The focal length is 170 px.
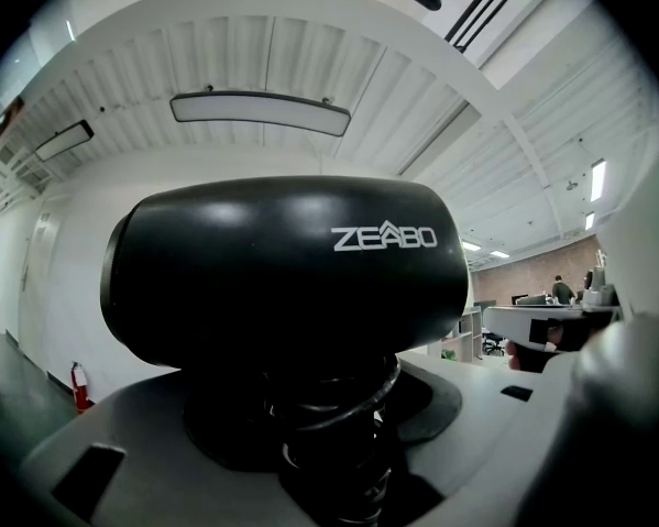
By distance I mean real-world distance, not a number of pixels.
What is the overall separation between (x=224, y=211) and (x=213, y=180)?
1550 millimetres

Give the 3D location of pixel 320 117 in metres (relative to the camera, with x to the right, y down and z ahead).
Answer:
(-0.049, -0.917, 0.839)

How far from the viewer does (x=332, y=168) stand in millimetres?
1503

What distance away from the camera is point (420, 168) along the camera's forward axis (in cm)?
143.8

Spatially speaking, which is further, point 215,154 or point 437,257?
point 215,154

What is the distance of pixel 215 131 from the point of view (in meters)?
1.107

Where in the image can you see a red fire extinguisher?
(79, 384)

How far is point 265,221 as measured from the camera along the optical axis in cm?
6.7

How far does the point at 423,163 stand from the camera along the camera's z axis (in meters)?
1.391

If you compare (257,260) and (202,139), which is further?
(202,139)

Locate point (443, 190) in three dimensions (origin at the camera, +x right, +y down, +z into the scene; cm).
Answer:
(151.9, -95.9, 186.0)

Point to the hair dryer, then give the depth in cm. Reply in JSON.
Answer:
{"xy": [281, 270], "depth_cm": 6.4}

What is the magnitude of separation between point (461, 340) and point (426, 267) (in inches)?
82.39

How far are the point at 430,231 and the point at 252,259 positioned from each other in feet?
0.296

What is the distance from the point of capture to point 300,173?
4.529 ft

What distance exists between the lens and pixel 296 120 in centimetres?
85.5

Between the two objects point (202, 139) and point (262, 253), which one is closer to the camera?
point (262, 253)

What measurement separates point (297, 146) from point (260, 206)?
5.827 feet

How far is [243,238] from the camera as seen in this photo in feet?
0.209
